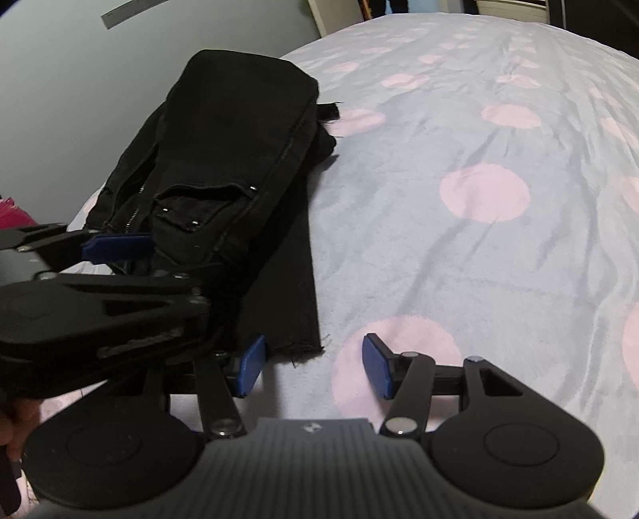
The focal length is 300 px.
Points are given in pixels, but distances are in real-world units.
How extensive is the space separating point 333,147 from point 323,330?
19.7 cm

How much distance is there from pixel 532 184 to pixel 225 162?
10.61 inches

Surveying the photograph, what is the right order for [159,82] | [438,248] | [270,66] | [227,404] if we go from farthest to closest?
[159,82] > [270,66] > [438,248] > [227,404]

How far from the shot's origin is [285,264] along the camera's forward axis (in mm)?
227

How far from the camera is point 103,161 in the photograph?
1017 millimetres

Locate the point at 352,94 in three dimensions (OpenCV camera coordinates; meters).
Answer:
(0.052, -0.278, 0.417)

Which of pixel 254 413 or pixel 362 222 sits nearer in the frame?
pixel 254 413

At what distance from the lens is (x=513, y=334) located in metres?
0.15

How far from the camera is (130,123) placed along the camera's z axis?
103.3cm

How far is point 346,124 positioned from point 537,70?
1.347ft

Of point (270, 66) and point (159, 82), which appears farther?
point (159, 82)

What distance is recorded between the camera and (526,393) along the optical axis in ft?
0.20

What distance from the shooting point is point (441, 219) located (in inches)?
8.66

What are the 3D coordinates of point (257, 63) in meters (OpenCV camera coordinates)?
(-0.063, -0.208, 0.248)

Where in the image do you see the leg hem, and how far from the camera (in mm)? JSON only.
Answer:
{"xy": [294, 342], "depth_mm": 187}

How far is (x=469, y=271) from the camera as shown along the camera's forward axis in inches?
7.35

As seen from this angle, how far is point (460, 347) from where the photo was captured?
16.1 centimetres

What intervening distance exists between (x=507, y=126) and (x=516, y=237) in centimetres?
17.6
